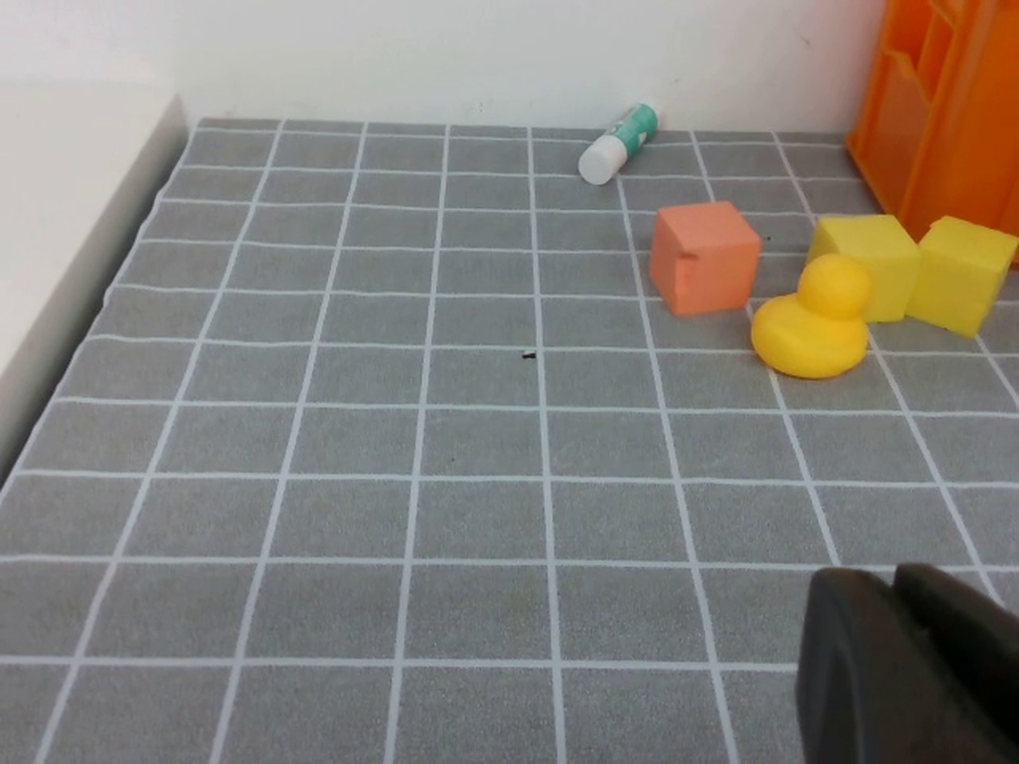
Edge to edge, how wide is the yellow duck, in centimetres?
4.4 centimeters, roughly.
